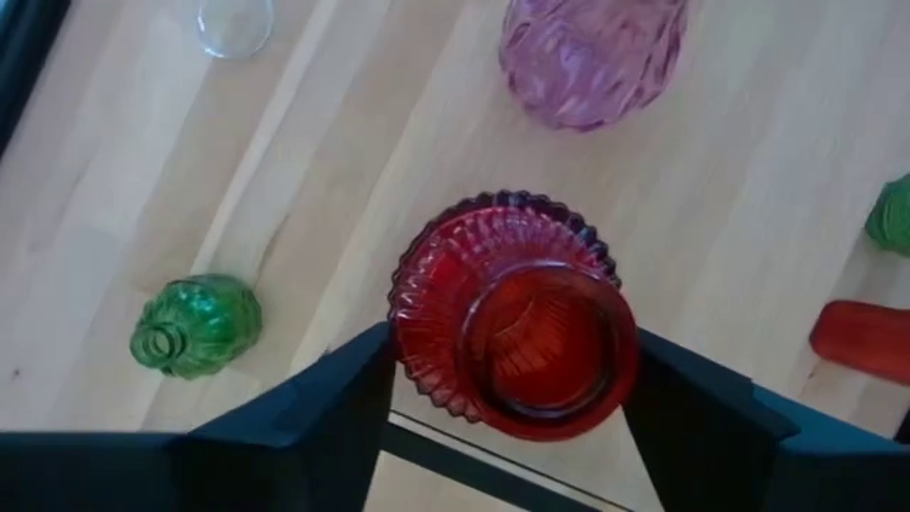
width of the ribbed red vase at x=509, y=315? Use a full sentence. Answer: The span of the ribbed red vase at x=509, y=315 from edge to edge is 4.9cm.
How far off is the ribbed red vase at x=509, y=315 from whoever took this picture? Use a full sentence. Answer: Looking through the camera, the ribbed red vase at x=509, y=315 is about 9.1cm away.
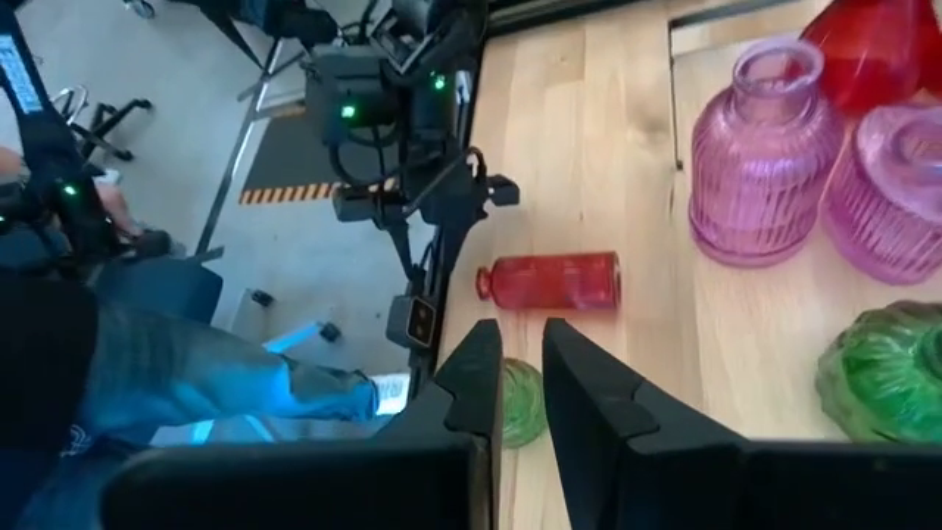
How far off is the pink vase at x=770, y=125 from whoever took this picture? Use a full sentence. Answer: Looking through the camera, the pink vase at x=770, y=125 is about 21.4cm away.
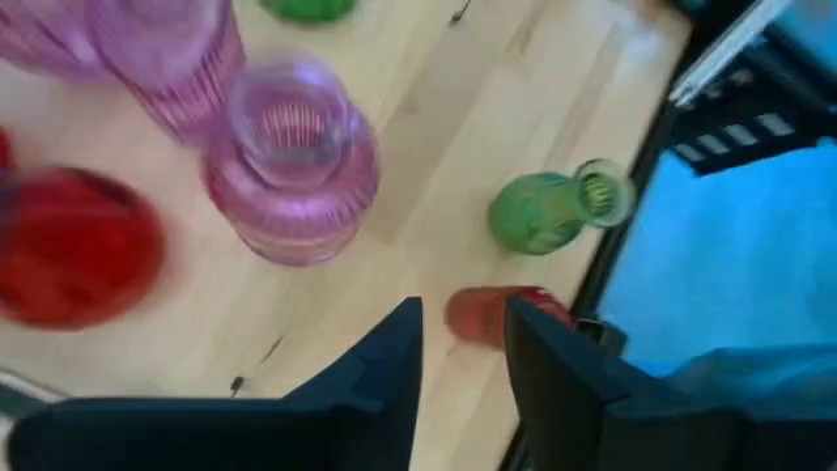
How far off is the green vase at x=542, y=209 from whoever took this picture? Use a full sentence. Answer: Looking through the camera, the green vase at x=542, y=209 is about 34.7cm away.
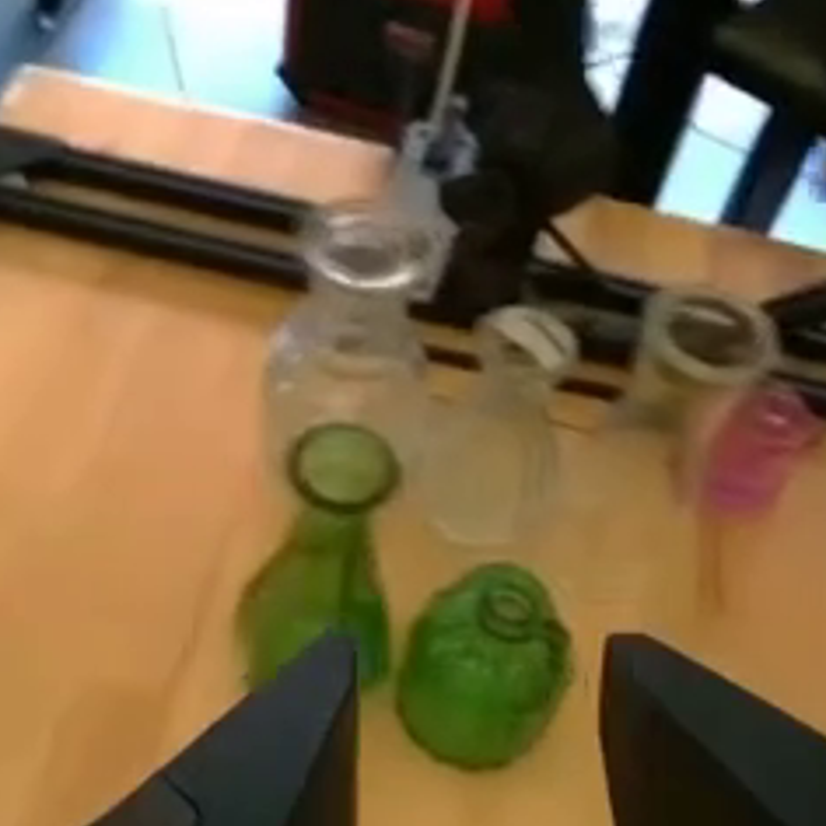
How far off is the green vase at x=488, y=642 from whoever took this picture? Use a full sentence. Answer: Looking through the camera, the green vase at x=488, y=642 is about 40.7cm away.
